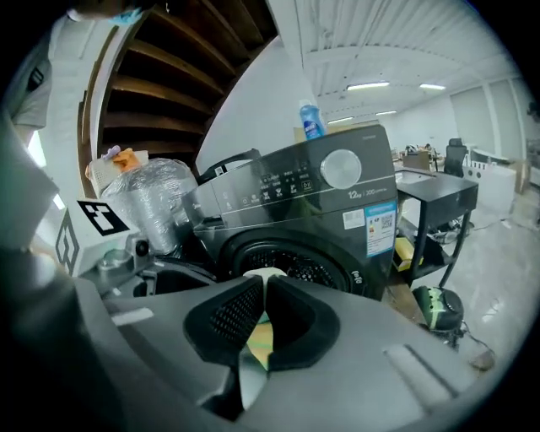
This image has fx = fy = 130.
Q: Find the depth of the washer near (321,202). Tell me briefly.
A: The washer near (321,202) has a depth from the camera of 8.2 inches.
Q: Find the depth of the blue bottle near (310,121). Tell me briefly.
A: The blue bottle near (310,121) has a depth from the camera of 9.1 inches.
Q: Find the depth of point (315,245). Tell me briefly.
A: Point (315,245) has a depth from the camera of 9.7 inches.
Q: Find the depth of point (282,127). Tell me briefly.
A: Point (282,127) has a depth from the camera of 47.6 inches.
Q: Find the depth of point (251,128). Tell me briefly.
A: Point (251,128) has a depth from the camera of 48.8 inches.
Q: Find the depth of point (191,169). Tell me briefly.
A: Point (191,169) has a depth from the camera of 59.5 inches.
